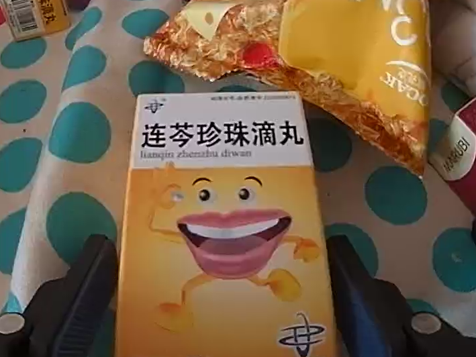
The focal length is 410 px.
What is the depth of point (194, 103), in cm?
12.1
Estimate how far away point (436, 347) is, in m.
0.06
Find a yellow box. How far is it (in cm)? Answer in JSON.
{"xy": [225, 290], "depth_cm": 9.1}
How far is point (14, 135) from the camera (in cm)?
15.2
